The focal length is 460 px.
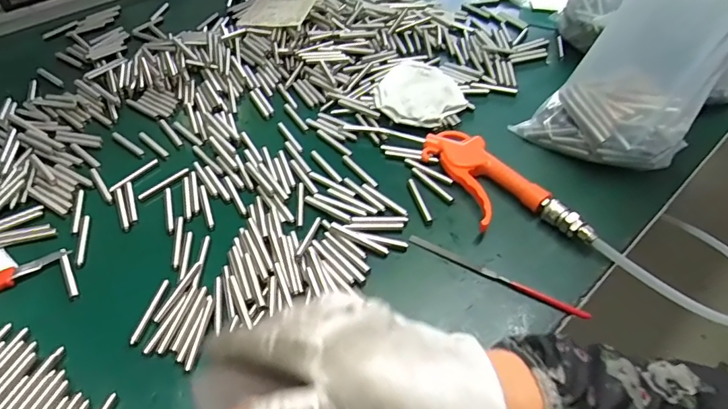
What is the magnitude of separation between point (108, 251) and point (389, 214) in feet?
0.88

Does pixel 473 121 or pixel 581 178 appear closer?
pixel 581 178

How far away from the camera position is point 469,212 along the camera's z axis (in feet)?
1.49

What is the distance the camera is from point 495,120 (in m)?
0.55

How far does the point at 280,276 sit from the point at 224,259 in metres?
0.06

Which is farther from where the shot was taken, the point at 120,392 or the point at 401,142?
the point at 401,142

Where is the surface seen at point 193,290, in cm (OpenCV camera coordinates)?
(-14.6, 7.3, 38.6)

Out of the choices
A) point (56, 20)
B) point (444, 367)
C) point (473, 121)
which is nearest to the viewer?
point (444, 367)

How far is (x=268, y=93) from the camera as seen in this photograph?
585 millimetres

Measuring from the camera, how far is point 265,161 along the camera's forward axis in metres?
0.49

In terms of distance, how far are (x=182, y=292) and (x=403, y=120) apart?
303 millimetres

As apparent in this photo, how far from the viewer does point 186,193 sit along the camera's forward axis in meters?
0.46

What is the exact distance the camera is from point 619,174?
478 mm

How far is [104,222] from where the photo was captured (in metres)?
0.44

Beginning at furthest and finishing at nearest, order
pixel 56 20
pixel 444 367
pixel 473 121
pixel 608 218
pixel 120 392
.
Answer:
pixel 56 20, pixel 473 121, pixel 608 218, pixel 120 392, pixel 444 367

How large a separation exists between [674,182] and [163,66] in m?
0.63

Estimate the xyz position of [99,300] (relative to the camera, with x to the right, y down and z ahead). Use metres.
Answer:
(-0.227, 0.082, 0.384)

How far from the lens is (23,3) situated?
0.69m

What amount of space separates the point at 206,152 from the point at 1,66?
0.40m

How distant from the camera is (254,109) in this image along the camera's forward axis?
1.857ft

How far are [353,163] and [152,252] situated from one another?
0.22 m

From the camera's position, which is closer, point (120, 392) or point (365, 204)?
point (120, 392)

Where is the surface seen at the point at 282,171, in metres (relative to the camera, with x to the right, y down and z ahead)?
(-0.087, -0.035, 0.483)
